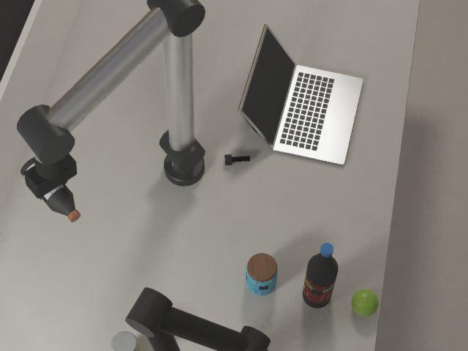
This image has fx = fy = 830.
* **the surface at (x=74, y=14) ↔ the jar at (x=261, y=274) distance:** 1.1 m.
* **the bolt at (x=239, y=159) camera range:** 2.4 m.
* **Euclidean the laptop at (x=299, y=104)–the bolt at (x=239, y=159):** 0.3 m.
